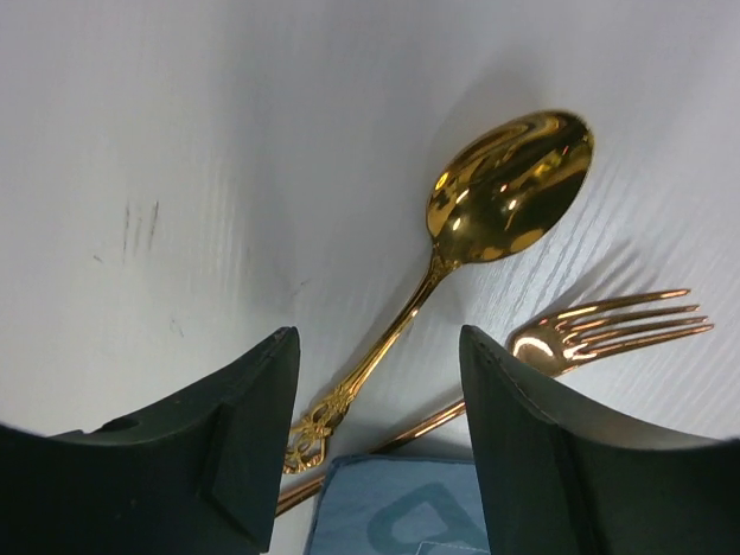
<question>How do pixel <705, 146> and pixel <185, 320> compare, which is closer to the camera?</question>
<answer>pixel <705, 146></answer>
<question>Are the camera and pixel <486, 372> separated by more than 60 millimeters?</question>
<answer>Yes.</answer>
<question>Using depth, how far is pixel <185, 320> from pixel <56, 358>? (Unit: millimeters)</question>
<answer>59</answer>
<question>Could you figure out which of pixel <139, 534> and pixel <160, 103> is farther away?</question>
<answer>pixel <160, 103></answer>
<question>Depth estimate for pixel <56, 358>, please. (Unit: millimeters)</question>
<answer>178</answer>
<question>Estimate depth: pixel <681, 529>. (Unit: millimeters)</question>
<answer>45</answer>
